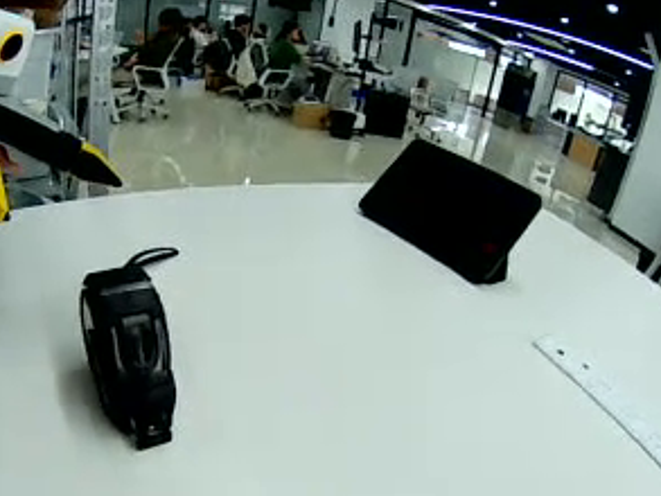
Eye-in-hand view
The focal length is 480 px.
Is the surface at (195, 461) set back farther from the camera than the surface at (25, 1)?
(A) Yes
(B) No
B

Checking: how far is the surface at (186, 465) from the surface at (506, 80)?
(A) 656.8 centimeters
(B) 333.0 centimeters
A

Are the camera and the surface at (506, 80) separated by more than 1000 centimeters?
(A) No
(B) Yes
A

